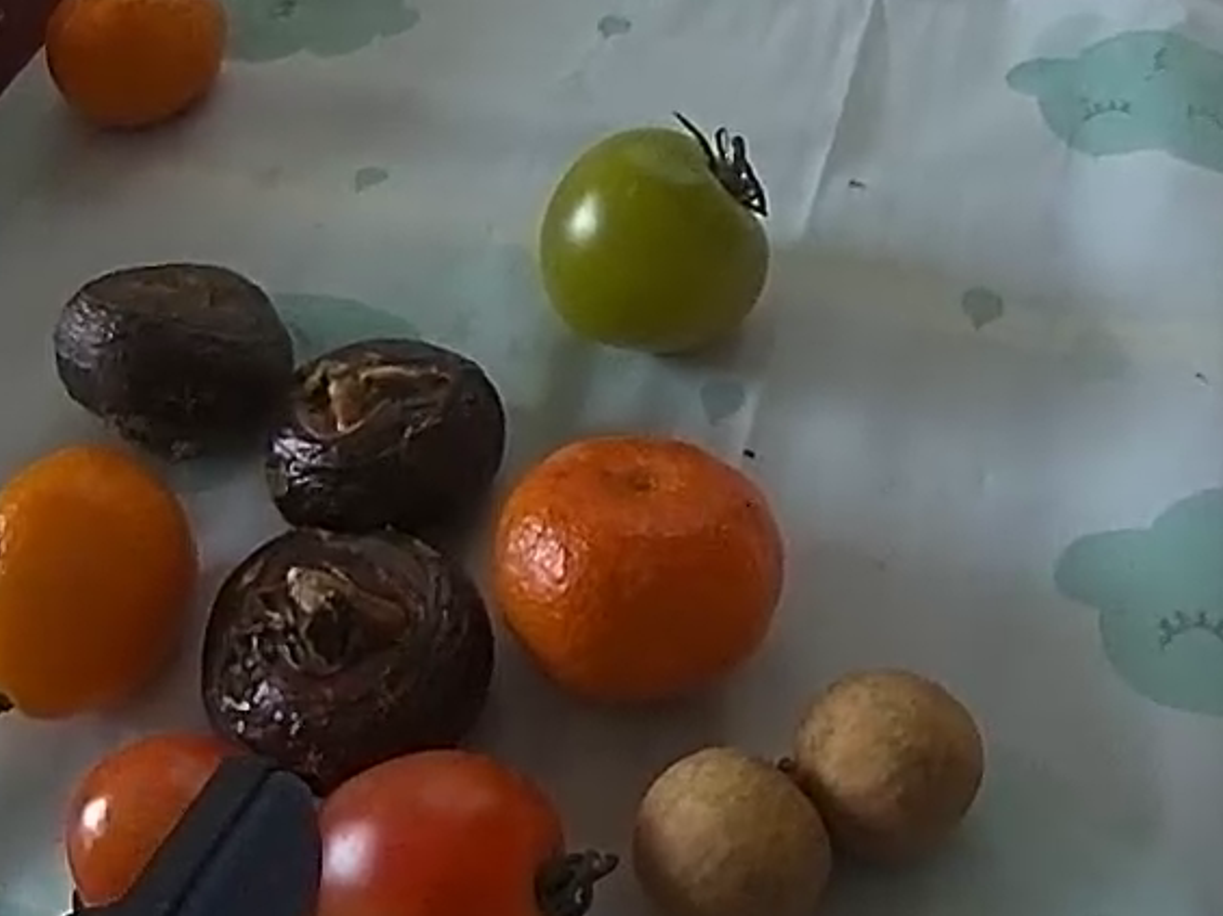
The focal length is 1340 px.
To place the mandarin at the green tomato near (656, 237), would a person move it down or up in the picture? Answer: Up.
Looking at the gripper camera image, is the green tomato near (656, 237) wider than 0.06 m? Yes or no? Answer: No.
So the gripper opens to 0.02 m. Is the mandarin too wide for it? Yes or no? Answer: Yes.
